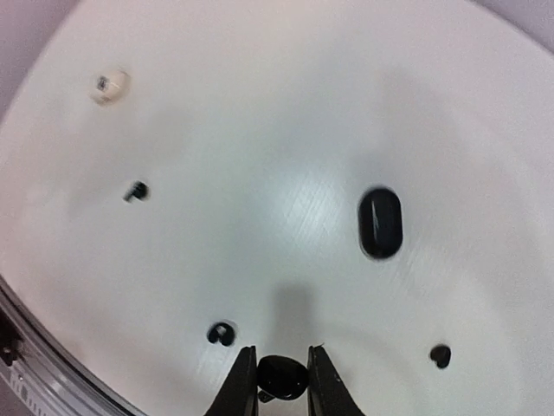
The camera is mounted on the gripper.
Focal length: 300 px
Prompt: Estimate the distance that separates the surface at 413,152 and the surface at 285,207. Give it in m.
Response: 0.145 metres

Prompt: Measure the surface at 364,131 to the surface at 491,162, straight line. Give it in m.
Response: 0.156 metres

Prompt: Depth reading at the surface at 515,268, in m?
Response: 0.253 metres

Prompt: Find the real distance, not the image one, between the surface at 304,73 and the surface at 153,144. Give it in m.
Response: 0.185 metres

Prompt: What's the camera depth reading for the surface at 304,73, in m?
Response: 0.304 metres

Prompt: distance from camera to the surface at 153,144, in m?
Response: 0.305 metres

Prompt: Tell me the distance between the camera and the surface at 413,152. Give it in m.
Response: 0.281 metres

